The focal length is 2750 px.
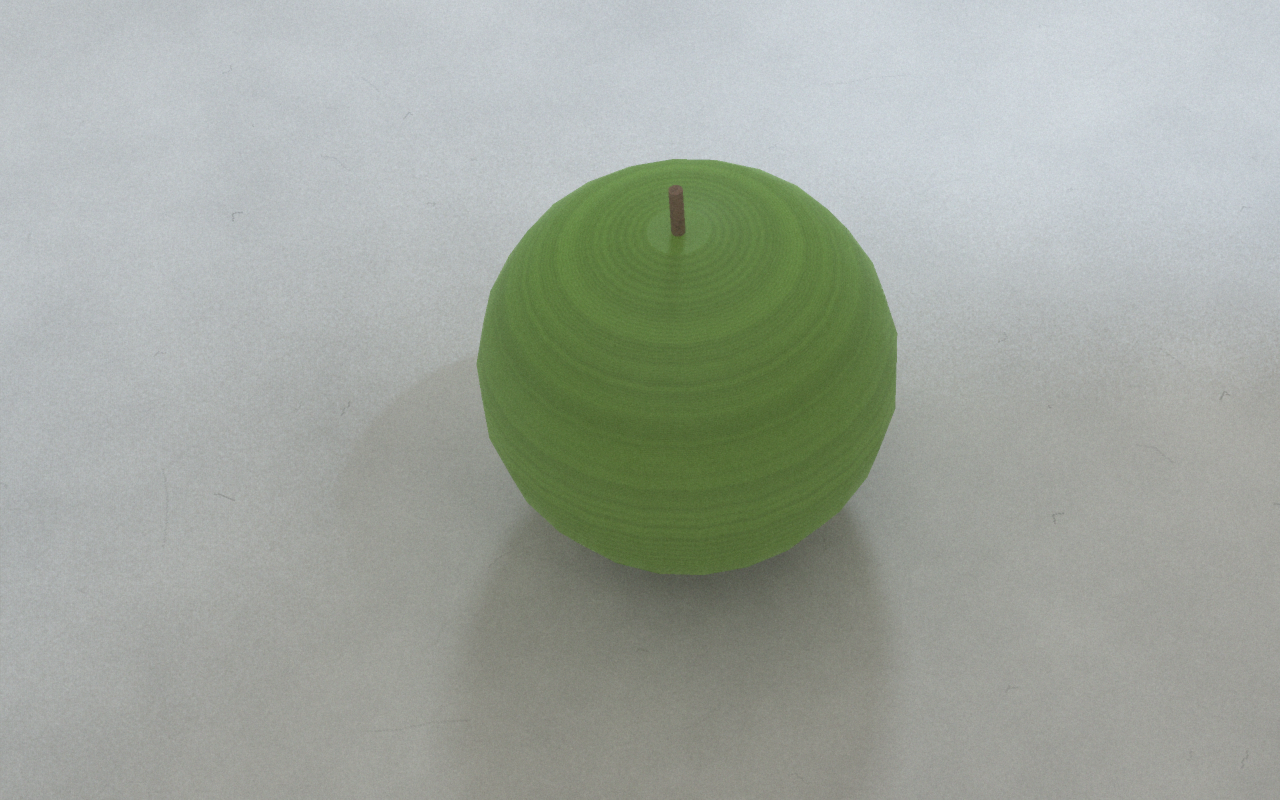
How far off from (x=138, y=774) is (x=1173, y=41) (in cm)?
27.7

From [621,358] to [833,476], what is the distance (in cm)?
4.5

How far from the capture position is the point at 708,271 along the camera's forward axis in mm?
473

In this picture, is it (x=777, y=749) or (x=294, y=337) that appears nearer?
(x=777, y=749)

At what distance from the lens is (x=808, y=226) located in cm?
48.6

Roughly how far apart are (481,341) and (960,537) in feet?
0.325

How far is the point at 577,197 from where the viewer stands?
495 millimetres

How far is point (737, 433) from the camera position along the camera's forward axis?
0.470m

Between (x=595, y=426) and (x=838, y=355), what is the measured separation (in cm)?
4.4

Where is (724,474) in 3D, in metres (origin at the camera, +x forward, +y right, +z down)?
(0.473, 0.015, 0.013)

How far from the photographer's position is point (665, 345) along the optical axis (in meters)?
0.469

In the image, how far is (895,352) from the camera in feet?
1.632

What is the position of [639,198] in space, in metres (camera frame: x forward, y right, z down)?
(0.486, 0.000, -0.036)

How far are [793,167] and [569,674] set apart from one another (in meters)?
0.137

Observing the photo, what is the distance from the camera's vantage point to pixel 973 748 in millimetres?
490

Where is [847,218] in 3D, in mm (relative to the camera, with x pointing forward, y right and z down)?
(577, 43, -38)

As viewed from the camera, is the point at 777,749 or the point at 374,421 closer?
the point at 777,749

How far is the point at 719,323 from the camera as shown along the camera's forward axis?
1.540 ft

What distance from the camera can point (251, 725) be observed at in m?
0.502

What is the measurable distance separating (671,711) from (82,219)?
0.182 metres
